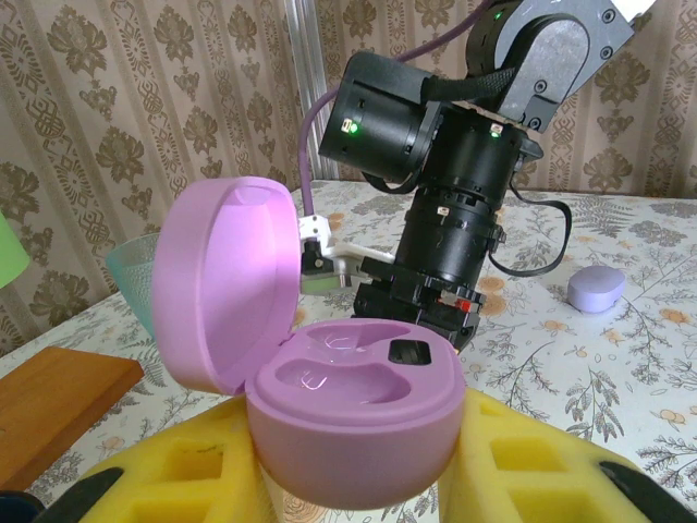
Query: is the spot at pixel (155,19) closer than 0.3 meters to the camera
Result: no
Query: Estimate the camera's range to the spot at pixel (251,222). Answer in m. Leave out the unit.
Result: 0.098
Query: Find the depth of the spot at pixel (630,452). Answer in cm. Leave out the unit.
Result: 26.9
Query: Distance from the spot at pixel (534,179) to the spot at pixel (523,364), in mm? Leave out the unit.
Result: 483
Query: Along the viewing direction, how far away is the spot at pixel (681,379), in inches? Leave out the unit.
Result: 12.4
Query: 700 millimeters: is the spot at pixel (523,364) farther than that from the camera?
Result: no
